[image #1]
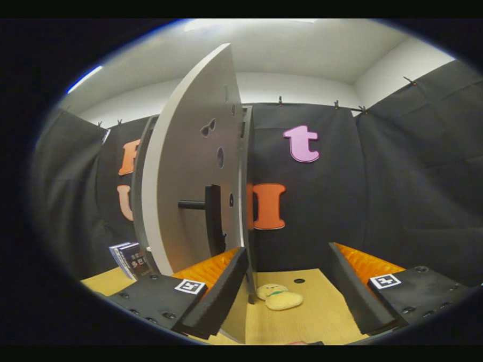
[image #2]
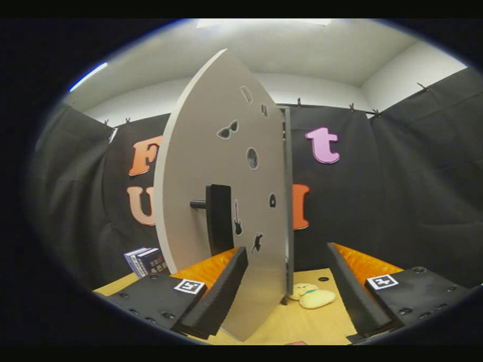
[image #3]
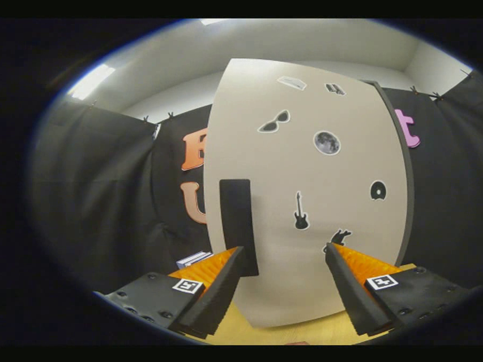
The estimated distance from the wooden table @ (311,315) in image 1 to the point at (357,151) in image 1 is 107.7cm.
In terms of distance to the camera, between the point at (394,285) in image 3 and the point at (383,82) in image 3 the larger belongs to the point at (383,82) in image 3.
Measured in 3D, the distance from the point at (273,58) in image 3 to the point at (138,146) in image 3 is 152.4cm.
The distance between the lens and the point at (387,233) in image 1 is 67.8cm.
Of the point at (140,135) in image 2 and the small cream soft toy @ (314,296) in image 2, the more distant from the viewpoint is the point at (140,135) in image 2.
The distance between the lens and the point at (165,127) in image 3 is 128.0cm.
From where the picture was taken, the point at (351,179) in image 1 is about 89.8cm away.
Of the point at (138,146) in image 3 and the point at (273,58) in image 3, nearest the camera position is the point at (138,146) in image 3.
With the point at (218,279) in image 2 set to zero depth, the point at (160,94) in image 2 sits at 145.8cm.
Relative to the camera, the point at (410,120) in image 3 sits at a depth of 55.5cm.
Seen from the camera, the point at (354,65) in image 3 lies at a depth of 110.7cm.
